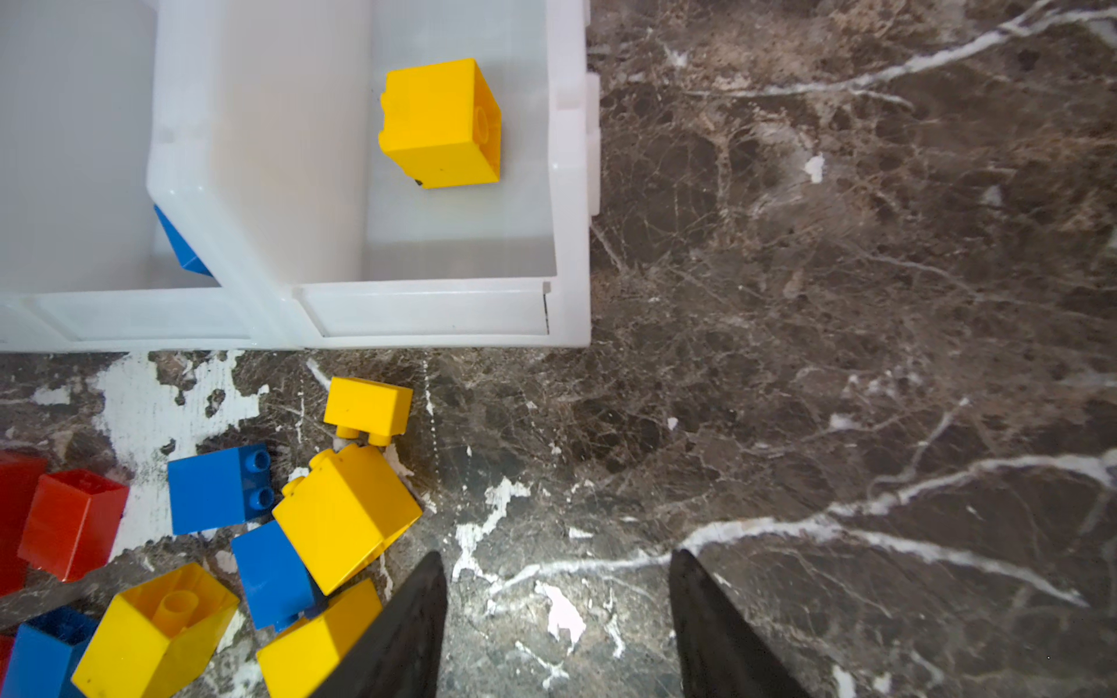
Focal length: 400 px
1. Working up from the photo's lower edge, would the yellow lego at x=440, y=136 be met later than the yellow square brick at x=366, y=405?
Yes
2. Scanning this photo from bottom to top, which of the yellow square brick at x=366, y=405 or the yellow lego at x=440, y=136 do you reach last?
The yellow lego
